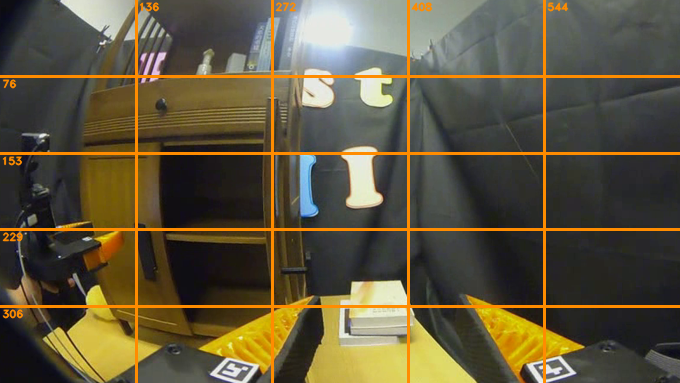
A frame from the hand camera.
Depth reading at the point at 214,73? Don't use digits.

seventy-nine centimetres

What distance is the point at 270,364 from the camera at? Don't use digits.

eight centimetres

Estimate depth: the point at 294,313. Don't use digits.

thirteen centimetres

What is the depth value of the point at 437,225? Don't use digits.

one hundred ten centimetres

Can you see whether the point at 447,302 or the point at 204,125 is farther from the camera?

the point at 447,302

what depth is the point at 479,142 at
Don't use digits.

eighty-two centimetres

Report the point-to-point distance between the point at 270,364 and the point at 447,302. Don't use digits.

one hundred thirteen centimetres

